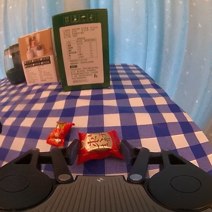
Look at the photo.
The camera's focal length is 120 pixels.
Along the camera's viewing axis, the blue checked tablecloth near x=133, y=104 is 10 in out.
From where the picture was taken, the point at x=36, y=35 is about 11 in away.
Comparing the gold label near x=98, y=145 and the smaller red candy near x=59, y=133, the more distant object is the smaller red candy.
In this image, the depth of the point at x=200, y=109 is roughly 23 in.
